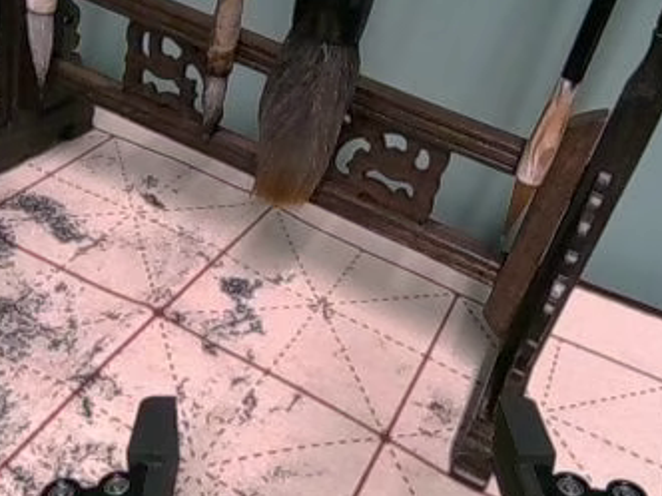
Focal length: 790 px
Q: Between the spot at pixel (220, 467) and the spot at pixel (371, 371), how far is it? (in cm) Roughly is fine. Spell it out.
A: eight centimetres
Q: Which has the lower depth value, the spot at pixel (220, 467) or the spot at pixel (72, 56)?
A: the spot at pixel (220, 467)
Q: Of the two, the spot at pixel (371, 371) and the spot at pixel (260, 457), which is closest to the camera?
A: the spot at pixel (260, 457)
Q: Tell me how far into the scene the spot at pixel (324, 299) sits, measured from the camera. (in cm) Roughly is fine. Spell it out.
A: thirty-five centimetres
Q: What is the distance between the camera and the spot at pixel (357, 337)? (in cm) Roughly is fine. Spell it out.
A: thirty-three centimetres
